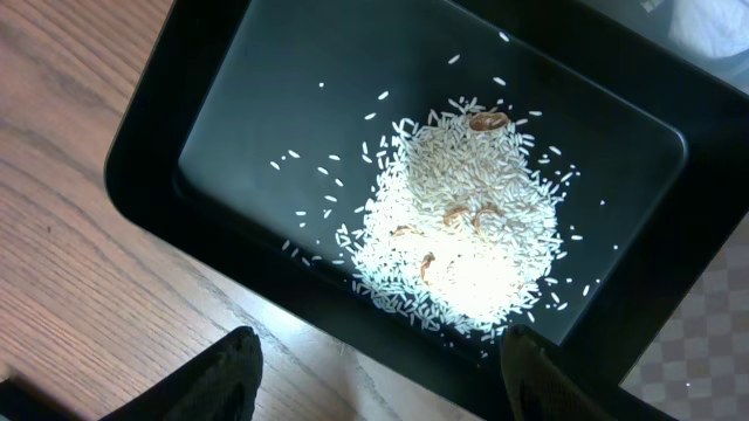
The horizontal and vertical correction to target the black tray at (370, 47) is zero centimetres to the left and six centimetres up.
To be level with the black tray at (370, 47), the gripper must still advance fifteen centimetres.
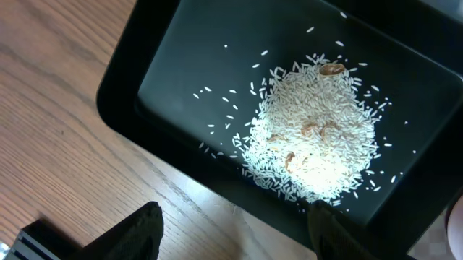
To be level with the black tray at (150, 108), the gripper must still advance fourteen centimetres.
